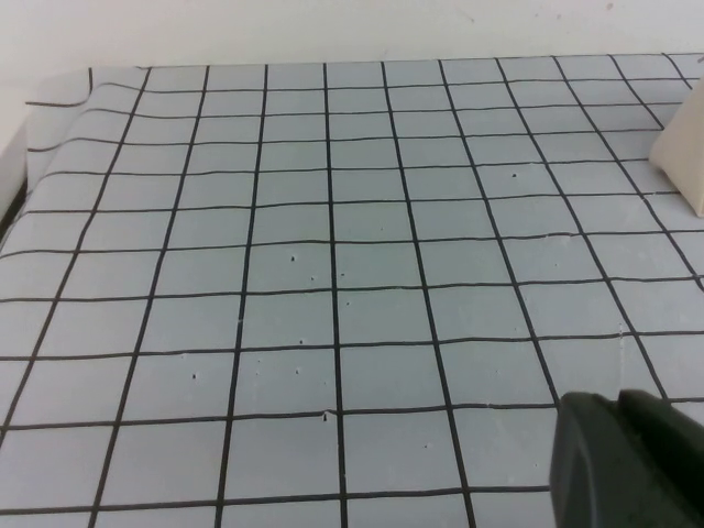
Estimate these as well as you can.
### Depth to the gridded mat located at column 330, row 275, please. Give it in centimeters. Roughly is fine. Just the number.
37

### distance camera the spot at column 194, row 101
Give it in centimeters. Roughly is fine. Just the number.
52

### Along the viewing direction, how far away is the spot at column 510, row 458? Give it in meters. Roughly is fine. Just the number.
0.28

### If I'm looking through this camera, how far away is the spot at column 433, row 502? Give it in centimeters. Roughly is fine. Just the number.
27

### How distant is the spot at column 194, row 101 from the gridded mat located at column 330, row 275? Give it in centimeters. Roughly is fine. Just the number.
23

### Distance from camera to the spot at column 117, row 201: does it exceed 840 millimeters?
No.

